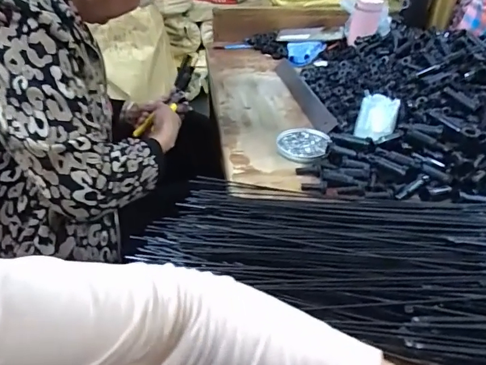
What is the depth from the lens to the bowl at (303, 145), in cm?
72.5
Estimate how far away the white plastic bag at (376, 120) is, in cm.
73.9
